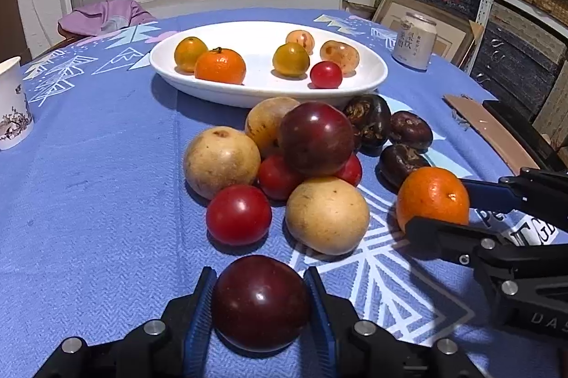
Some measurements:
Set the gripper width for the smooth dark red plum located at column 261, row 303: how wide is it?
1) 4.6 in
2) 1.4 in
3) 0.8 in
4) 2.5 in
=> 2) 1.4 in
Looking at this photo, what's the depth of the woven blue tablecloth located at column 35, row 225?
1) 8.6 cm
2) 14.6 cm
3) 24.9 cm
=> 2) 14.6 cm
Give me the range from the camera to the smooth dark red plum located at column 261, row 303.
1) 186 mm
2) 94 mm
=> 2) 94 mm
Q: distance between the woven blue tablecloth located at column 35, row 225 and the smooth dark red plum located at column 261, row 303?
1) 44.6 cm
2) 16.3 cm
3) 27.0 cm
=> 2) 16.3 cm
